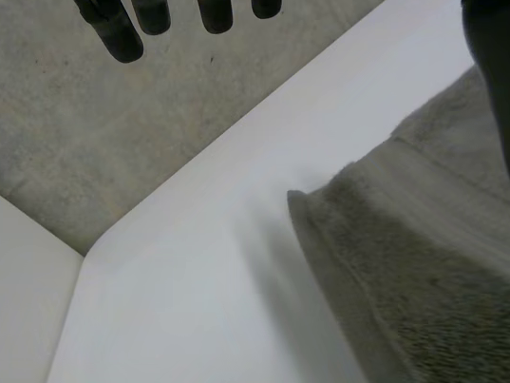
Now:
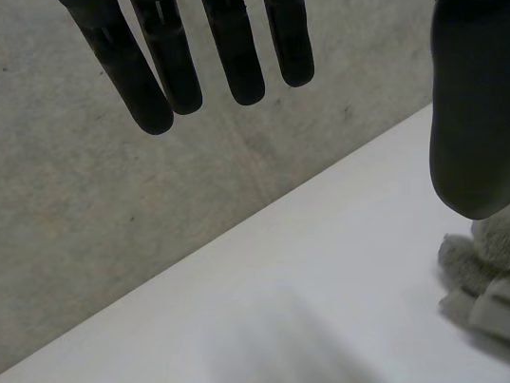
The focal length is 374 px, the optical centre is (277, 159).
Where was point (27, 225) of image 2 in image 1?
[111, 74]
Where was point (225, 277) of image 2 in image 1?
[323, 98]
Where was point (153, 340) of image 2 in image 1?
[266, 159]
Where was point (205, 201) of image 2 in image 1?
[282, 31]
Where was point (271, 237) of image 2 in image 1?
[363, 54]
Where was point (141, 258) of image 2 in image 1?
[227, 98]
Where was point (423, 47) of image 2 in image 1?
out of view
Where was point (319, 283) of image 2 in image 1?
[439, 78]
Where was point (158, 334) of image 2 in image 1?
[268, 154]
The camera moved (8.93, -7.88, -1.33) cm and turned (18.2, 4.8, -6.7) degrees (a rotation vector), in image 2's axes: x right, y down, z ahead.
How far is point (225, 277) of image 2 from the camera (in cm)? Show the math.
In image 1: (323, 98)
Lens distortion: small
Without the rotation = (323, 98) rotated by (-18.2, -4.8, 6.7) degrees = (291, 222)
Parallax in x = 291 − 225 = 66 px
Pixels from centre = 291 − 277 = 14 px
Depth = (focal length × move right − pixels from centre × move ahead) ÷ parallax = (374 × 8.93 − 14 × (-1.33)) ÷ 66 = (3339.82 − (-18.62)) ÷ 66 = 3358.44 ÷ 66 = 50.9 cm
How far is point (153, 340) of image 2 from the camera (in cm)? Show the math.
In image 1: (266, 159)
Lens distortion: small
Without the rotation = (266, 159) rotated by (-18.2, -4.8, 6.7) degrees = (226, 279)
Parallax in x = 226 − 153 = 73 px
Pixels from centre = 226 − 277 = -51 px
Depth = (focal length × move right − pixels from centre × move ahead) ÷ parallax = (374 × 8.93 − (-51) × (-1.33)) ÷ 73 = (3339.82 − 67.83) ÷ 73 = 3271.99 ÷ 73 = 44.8 cm
